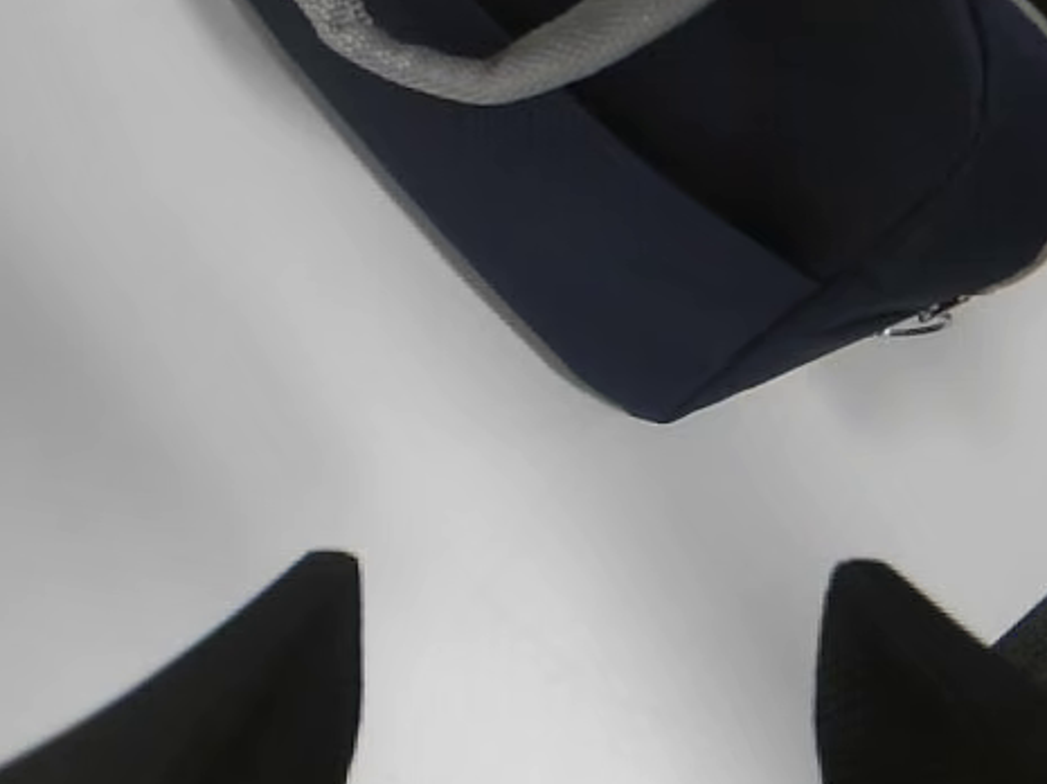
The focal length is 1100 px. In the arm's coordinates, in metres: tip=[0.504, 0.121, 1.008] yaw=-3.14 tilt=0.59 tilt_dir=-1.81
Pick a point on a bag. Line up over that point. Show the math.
Bag: pixel (721, 122)
Where the gripper would land: (480, 668)
Gap right in the image ≈ 0.033 m
Gap up in the image ≈ 0.108 m
Image right, in the arm's axes = (cos(yaw), sin(yaw)) = (cos(-3.14), sin(-3.14)) = (-1.000, -0.002)
Image up, in the arm's axes = (-sin(yaw), cos(yaw)) = (0.002, -1.000)
Move = gap right × image right + gap up × image up = 0.033 × (-1.000, -0.002) + 0.108 × (0.002, -1.000) = (-0.033, -0.108) m
Goal = tip + move = (0.504, 0.121) + (-0.033, -0.108) = (0.471, 0.013) m
Distance to move = √((-0.033)² + (-0.108)²) = 0.113 m
Lined up to begin with (within 0.02 m)? 0.113 ≥ 0.02, so no
